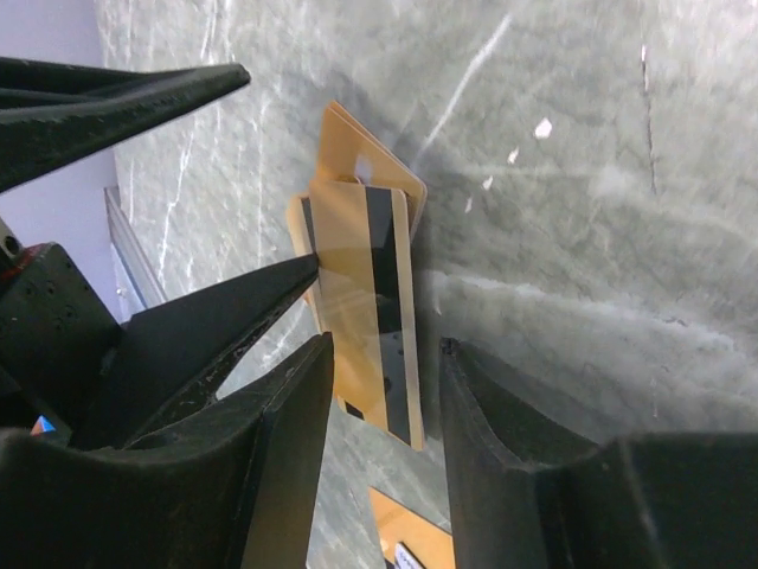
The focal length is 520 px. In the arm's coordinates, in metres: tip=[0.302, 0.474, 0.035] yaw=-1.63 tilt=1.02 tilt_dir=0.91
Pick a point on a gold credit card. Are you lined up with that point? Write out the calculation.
Gold credit card: at (358, 228)
Spot straight below the gripper: (415, 335)
Offset right in the image ≈ -0.026 m
Offset up in the image ≈ 0.029 m
Image right, in the arm's axes = (cos(yaw), sin(yaw)) = (cos(-1.63), sin(-1.63)) = (-0.059, -0.998)
Image up, in the arm's axes = (-sin(yaw), cos(yaw)) = (0.998, -0.059)
Move = offset right × image right + offset up × image up = -0.026 × (-0.059, -0.998) + 0.029 × (0.998, -0.059) = (0.030, 0.024) m
Goal = tip + move = (0.302, 0.474) + (0.030, 0.024) = (0.332, 0.498) m
Length of the move = √(0.030² + 0.024²) = 0.038 m
Lined up (within 0.02 m)? 0.038 ≥ 0.02, so no
